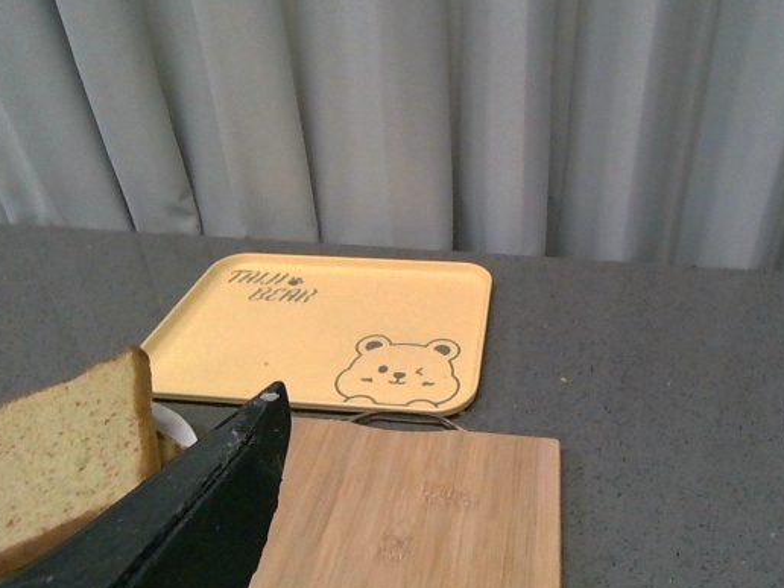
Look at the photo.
**Question:** Work out how the tool tip must move in its own frame to touch the slice at pixel (75, 444).
**Answer:** Left: 252 mm, then down: 208 mm, then forward: 183 mm.

